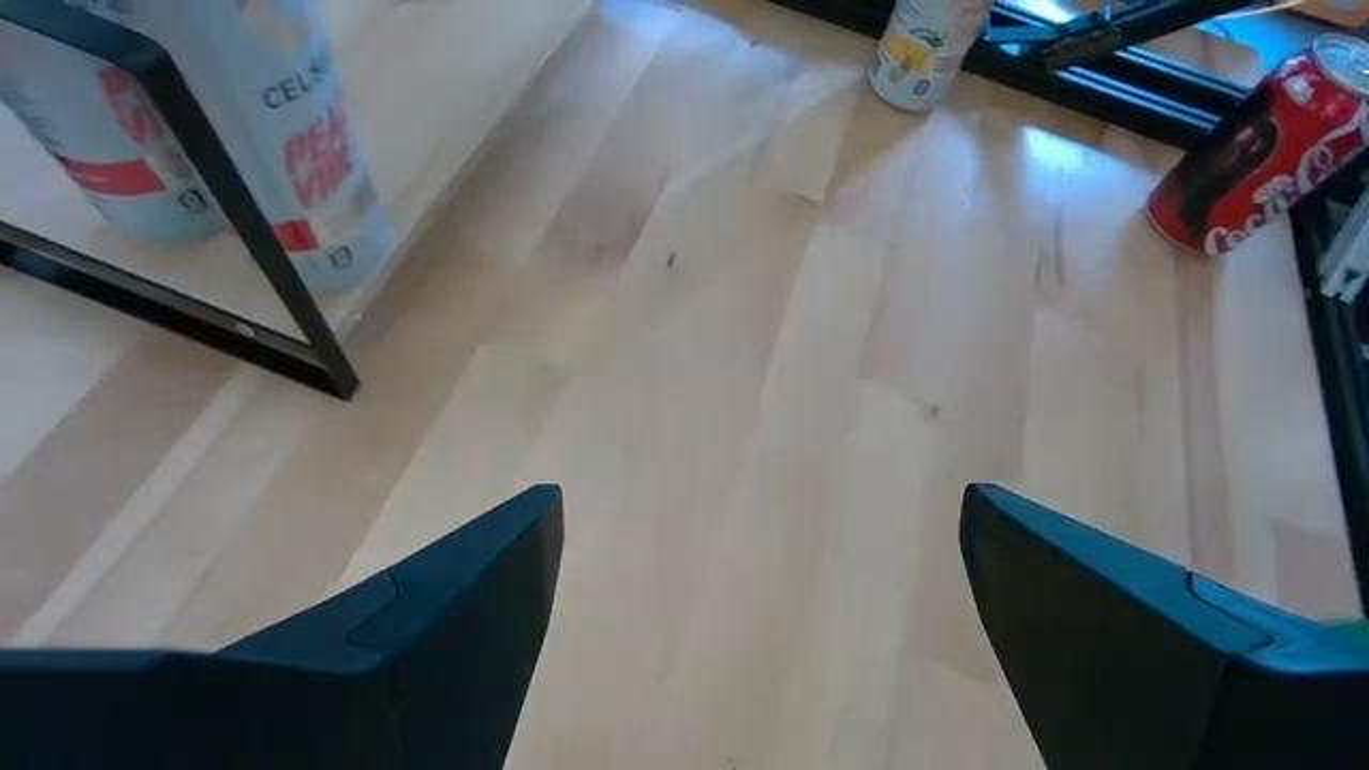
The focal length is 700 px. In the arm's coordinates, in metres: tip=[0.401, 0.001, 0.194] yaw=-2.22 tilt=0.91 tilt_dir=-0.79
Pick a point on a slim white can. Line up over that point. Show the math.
Slim white can: pixel (244, 43)
Going straight down, the gripper lands at: (631, 698)
Gap right in the image ≈ -0.133 m
Gap up in the image ≈ 0.145 m
Image right, in the arm's axes = (cos(yaw), sin(yaw)) = (cos(-2.22), sin(-2.22)) = (-0.605, -0.797)
Image up, in the arm's axes = (-sin(yaw), cos(yaw)) = (0.797, -0.605)
Move = gap right × image right + gap up × image up = -0.133 × (-0.605, -0.797) + 0.145 × (0.797, -0.605) = (0.196, 0.018) m
Goal = tip + move = (0.401, 0.001) + (0.196, 0.018) = (0.597, 0.019) m
Distance to move = √(0.196² + 0.018²) = 0.197 m
Lined up already (within 0.02 m)? 0.197 ≥ 0.02, so no
